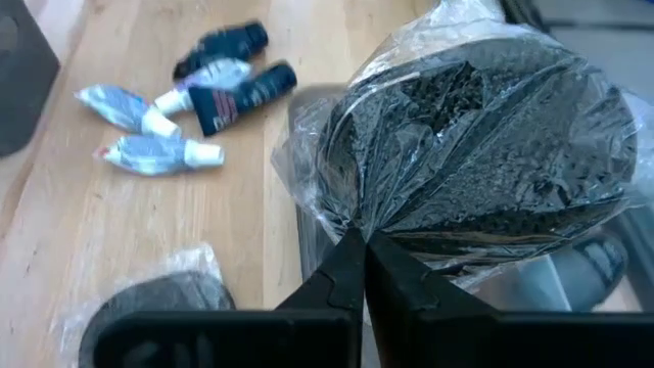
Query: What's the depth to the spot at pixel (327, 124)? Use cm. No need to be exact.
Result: The distance from the camera to the spot at pixel (327, 124) is 11 cm.
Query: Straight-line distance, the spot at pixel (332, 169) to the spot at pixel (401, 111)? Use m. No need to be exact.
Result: The straight-line distance between the spot at pixel (332, 169) and the spot at pixel (401, 111) is 0.03 m.
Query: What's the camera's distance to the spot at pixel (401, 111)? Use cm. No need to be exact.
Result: The camera is separated from the spot at pixel (401, 111) by 10 cm.
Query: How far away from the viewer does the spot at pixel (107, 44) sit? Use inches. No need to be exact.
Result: Seen from the camera, the spot at pixel (107, 44) lies at a depth of 13 in.
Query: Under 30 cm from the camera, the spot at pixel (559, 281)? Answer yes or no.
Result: Yes
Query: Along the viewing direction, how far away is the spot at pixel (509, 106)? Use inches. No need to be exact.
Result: The camera is separated from the spot at pixel (509, 106) by 4 in.
